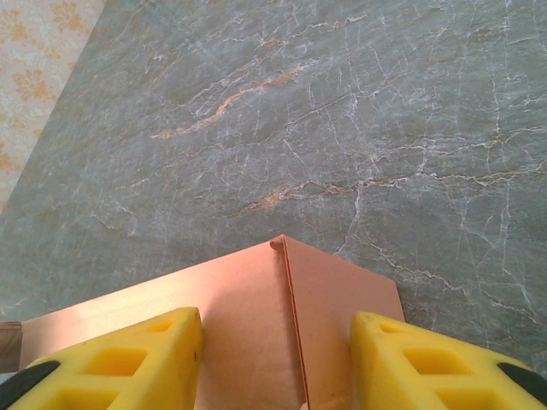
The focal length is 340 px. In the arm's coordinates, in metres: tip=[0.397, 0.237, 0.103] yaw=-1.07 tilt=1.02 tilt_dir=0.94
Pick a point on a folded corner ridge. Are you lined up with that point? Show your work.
Folded corner ridge: at (293, 315)
Going straight down, the gripper lands at: (278, 327)
Gap right in the picture ≈ 0.012 m
Gap up in the picture ≈ 0.001 m
Picture right, in the arm's axes = (cos(yaw), sin(yaw)) = (cos(-1.07), sin(-1.07)) = (0.480, -0.877)
Picture up, in the arm's axes = (-sin(yaw), cos(yaw)) = (0.877, 0.480)
Move = gap right × picture right + gap up × picture up = 0.012 × (0.480, -0.877) + 0.001 × (0.877, 0.480) = (0.007, -0.010) m
Goal = tip + move = (0.397, 0.237) + (0.007, -0.010) = (0.404, 0.227) m
Length of the move = √(0.007² + (-0.010)²) = 0.012 m
Lined up (within 0.02 m)? 0.012 < 0.02, so yes
